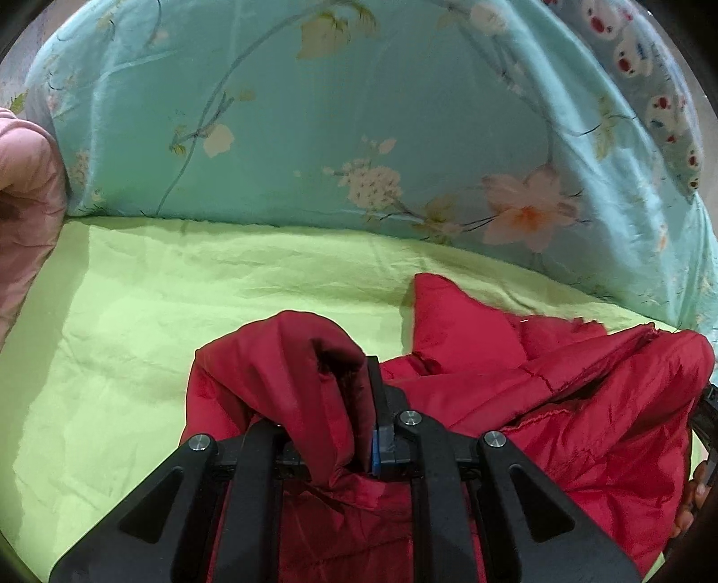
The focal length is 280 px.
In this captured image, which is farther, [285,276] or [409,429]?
[285,276]

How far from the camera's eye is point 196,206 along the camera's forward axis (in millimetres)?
232

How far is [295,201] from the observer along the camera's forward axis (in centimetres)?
22.7

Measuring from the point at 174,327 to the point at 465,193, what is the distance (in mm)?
265

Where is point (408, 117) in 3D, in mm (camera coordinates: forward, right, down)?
(164, 44, -124)

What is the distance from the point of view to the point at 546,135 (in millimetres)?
147

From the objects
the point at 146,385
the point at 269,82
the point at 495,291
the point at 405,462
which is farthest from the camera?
the point at 495,291

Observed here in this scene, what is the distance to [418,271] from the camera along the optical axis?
0.789 feet

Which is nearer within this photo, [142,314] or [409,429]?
[409,429]

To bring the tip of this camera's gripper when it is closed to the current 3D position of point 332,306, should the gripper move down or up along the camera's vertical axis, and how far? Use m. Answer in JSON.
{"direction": "up", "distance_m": 0.025}

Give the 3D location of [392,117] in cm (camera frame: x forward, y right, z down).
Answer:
(16.6, 3.2, -12.4)

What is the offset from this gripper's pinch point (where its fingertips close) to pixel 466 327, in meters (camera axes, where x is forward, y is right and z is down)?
(0.061, 0.089, -0.010)

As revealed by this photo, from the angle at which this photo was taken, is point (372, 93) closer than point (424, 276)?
Yes

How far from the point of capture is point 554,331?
207mm

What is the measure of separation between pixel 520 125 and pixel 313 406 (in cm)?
22.4

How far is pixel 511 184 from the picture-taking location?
0.619ft

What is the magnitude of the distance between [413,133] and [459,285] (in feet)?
0.464

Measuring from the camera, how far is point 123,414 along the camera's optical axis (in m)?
0.150

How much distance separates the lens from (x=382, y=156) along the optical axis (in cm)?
19.1

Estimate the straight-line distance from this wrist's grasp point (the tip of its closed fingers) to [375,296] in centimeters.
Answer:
11.6

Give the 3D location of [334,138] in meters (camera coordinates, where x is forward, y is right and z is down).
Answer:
(0.182, -0.009, -0.115)

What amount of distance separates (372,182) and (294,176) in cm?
6.3

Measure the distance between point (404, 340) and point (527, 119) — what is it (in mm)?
208

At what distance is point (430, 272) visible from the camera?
0.242 metres

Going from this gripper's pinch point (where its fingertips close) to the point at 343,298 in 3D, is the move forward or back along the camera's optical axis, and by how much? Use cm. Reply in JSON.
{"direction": "forward", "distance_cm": 10.5}

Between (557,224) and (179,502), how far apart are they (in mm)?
315

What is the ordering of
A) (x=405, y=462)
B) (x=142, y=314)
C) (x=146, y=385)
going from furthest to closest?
(x=142, y=314), (x=146, y=385), (x=405, y=462)
